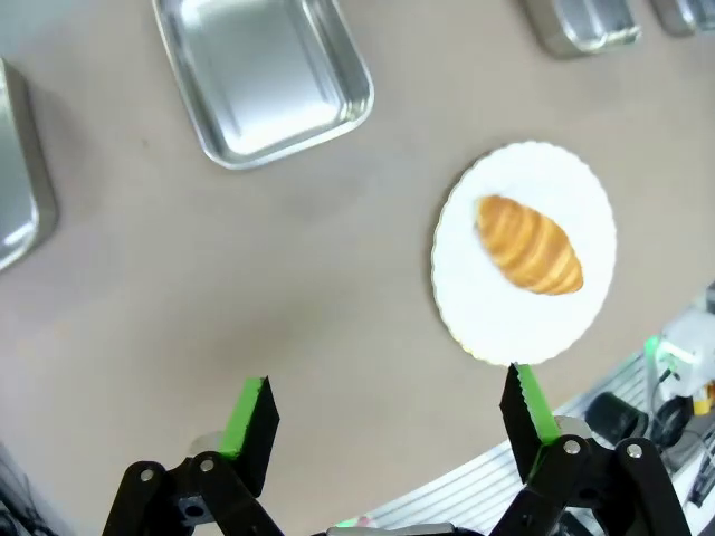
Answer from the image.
Q: distance from camera to the point at (469, 254)? Answer in a sentence.
A: The point at (469, 254) sits about 35.8cm away.
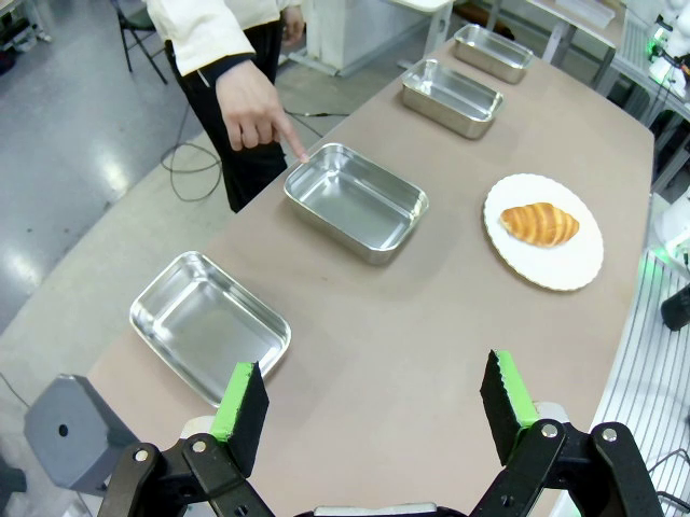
Q: distance from camera to the point at (52, 254)? Answer in a sentence.
A: The point at (52, 254) sits about 151.0cm away.
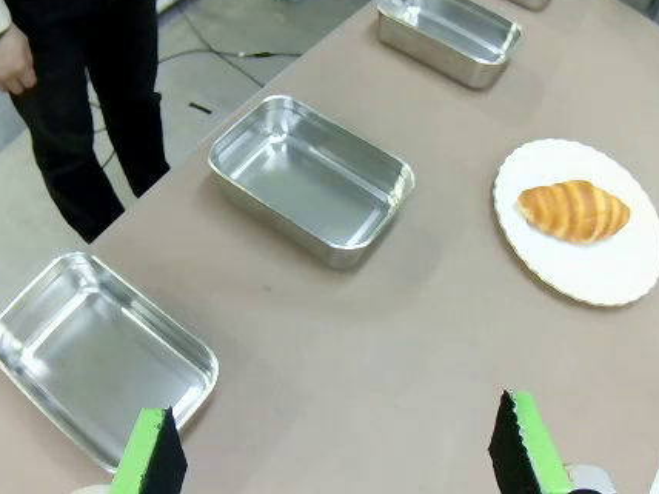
Q: distance from camera to the point at (154, 388)? Answer in a sentence.
A: The point at (154, 388) sits about 45.7cm away.
